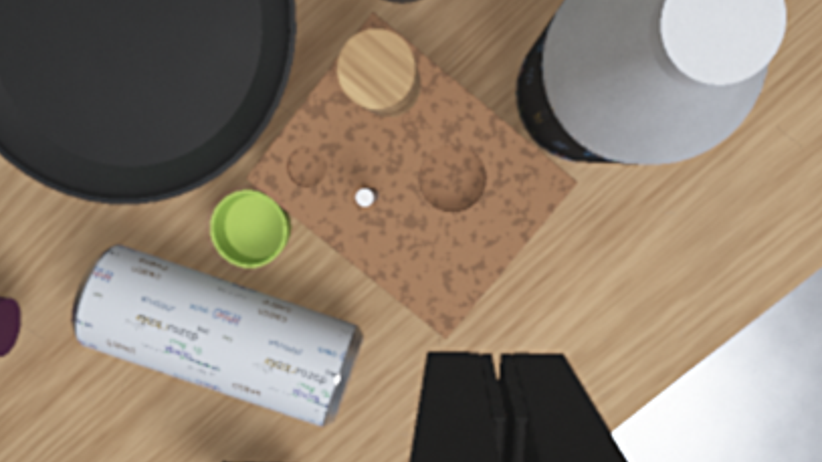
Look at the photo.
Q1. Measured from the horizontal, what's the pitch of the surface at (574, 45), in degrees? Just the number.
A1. 63

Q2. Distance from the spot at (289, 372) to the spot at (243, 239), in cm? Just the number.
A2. 8

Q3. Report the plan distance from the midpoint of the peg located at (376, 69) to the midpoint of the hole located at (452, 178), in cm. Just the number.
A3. 5

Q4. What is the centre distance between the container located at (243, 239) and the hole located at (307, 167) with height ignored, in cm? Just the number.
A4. 5

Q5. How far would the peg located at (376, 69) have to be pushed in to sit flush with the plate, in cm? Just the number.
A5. 6

